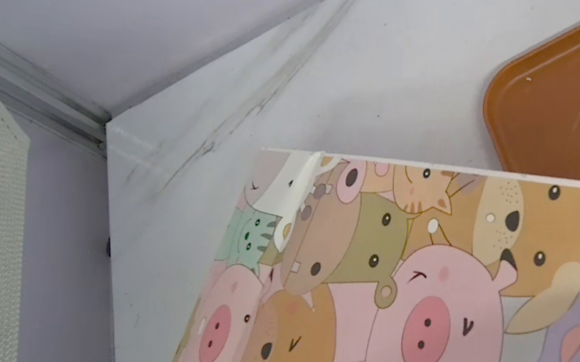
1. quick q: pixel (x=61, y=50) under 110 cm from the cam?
yes
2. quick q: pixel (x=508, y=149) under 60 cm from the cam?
yes
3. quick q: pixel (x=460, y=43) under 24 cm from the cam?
no
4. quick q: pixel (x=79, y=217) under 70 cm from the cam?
yes
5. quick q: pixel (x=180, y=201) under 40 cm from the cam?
no
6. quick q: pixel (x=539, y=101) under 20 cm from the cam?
no
